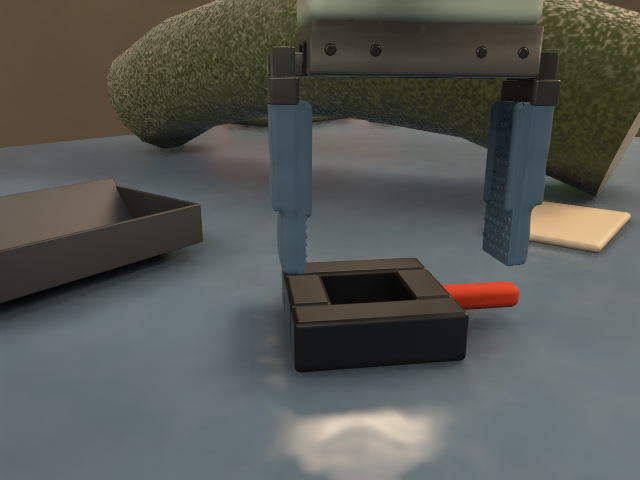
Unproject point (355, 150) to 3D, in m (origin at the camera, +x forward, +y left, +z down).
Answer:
(1.038, -0.068, -0.171)

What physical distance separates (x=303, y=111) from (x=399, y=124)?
0.553 metres

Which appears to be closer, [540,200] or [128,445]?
[128,445]

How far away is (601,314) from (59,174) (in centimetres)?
73.9

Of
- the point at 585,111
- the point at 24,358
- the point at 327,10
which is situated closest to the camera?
the point at 327,10

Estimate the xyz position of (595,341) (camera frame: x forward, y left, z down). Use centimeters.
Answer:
(30.5, -15.4, 5.7)

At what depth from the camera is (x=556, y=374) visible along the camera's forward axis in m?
0.272

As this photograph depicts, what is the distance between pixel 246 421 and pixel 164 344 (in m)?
0.089

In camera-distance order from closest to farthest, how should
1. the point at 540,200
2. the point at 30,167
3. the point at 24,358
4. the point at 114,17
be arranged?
the point at 540,200 < the point at 24,358 < the point at 30,167 < the point at 114,17

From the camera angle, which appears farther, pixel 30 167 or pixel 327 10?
pixel 30 167

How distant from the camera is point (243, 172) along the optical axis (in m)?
0.815

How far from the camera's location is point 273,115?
8.73 inches

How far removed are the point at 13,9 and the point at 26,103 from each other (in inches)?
9.70

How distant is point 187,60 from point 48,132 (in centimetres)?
95.6

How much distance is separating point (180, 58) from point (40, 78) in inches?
36.26

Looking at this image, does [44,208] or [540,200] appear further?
[44,208]

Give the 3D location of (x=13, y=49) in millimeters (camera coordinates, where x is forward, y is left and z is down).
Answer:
(1488, 838, -521)

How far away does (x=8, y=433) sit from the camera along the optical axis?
22.9cm

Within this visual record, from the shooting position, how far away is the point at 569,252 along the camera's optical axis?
0.455 metres

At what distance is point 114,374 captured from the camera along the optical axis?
0.895 feet

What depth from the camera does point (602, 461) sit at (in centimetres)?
21.2

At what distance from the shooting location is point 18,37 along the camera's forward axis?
1.493 metres

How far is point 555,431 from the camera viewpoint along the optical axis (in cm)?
22.9
